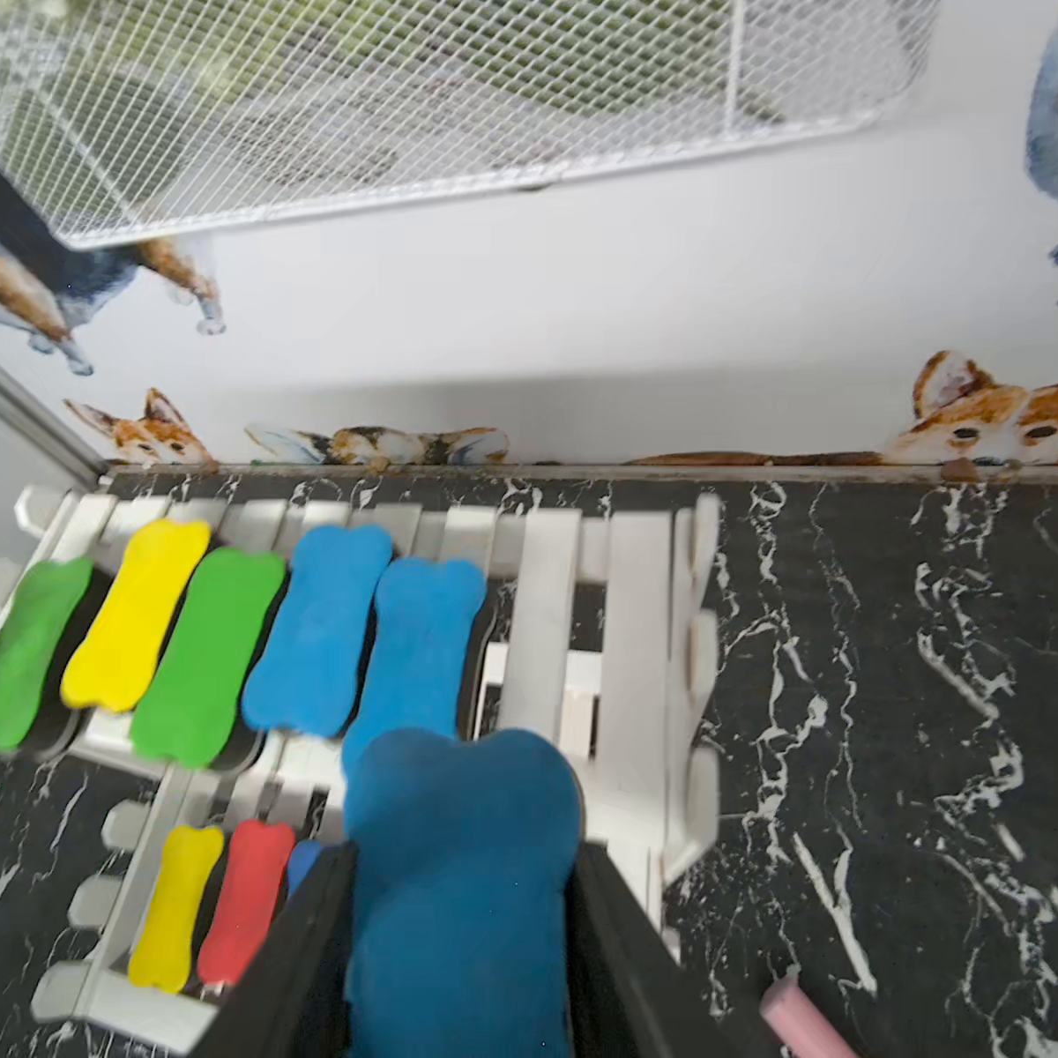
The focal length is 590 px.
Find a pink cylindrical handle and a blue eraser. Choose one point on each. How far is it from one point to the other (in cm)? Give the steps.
Pink cylindrical handle: pixel (792, 1016), depth: about 6.1 cm
Blue eraser: pixel (304, 681), depth: about 18.9 cm
Gap in the image plane: about 8.5 cm
Depth gap = 18.9 - 6.1 = 12.8 cm
Straight-line distance = sqrt(gap in the image plane^2 + depth gap^2) = sqrt(8.5^2 + 12.8^2) = 15.4 cm
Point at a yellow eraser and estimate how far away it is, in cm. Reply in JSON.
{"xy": [110, 670], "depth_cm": 20.9}
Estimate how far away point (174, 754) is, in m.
0.19
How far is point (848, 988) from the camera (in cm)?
34.5
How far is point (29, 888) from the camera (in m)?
0.51
